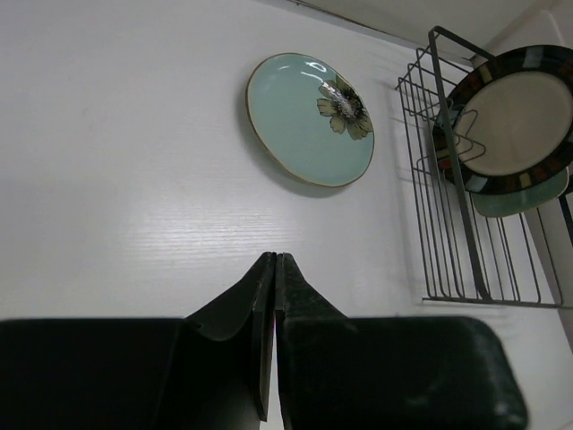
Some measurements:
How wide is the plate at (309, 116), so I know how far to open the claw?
0.198 m
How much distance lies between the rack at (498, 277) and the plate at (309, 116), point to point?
0.416 m
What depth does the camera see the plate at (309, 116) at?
0.481 m
